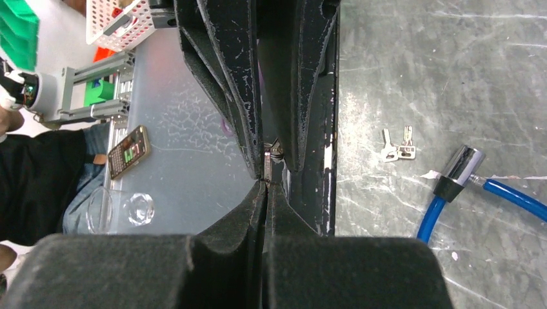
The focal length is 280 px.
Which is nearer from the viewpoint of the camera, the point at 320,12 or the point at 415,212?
the point at 320,12

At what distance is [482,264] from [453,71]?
8.25 inches

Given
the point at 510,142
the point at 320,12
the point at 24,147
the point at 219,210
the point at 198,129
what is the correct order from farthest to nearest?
the point at 24,147 > the point at 198,129 > the point at 219,210 > the point at 510,142 > the point at 320,12

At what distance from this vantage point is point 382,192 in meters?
0.341

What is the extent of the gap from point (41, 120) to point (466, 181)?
1063mm

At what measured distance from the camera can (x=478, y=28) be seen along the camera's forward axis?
1.015 feet

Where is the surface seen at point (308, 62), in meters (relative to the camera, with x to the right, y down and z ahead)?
(0.013, -0.038, 0.117)

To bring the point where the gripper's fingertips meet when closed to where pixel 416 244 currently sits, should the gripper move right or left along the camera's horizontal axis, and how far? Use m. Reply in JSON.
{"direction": "right", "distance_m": 0.022}

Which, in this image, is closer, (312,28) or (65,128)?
(312,28)

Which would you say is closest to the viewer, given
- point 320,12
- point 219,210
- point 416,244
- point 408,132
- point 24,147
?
point 416,244

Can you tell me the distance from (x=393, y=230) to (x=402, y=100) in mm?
158

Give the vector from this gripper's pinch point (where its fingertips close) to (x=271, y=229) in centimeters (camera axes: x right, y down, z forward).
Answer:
(0.4, 0.4, -6.8)

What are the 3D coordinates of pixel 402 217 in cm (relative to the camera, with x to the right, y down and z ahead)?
(14.5, 7.6, 32.5)

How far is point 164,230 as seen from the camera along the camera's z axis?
535 millimetres

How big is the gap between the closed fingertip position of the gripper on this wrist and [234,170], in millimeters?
322

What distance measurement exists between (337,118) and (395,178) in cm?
11.1

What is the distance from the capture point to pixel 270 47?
0.133m

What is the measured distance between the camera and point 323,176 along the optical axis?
38.4 cm

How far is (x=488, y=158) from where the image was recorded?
29.0 cm

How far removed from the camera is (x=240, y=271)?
0.166ft

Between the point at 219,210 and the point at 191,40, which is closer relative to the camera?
the point at 191,40

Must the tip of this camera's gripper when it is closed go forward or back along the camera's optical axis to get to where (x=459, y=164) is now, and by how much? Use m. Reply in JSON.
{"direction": "forward", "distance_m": 0.135}

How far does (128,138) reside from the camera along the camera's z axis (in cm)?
62.5

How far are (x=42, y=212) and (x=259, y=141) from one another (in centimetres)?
92.8

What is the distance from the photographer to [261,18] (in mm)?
136

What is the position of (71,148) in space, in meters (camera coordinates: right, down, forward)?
(-0.652, -0.015, 0.875)

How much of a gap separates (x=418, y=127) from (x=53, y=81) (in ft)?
3.018
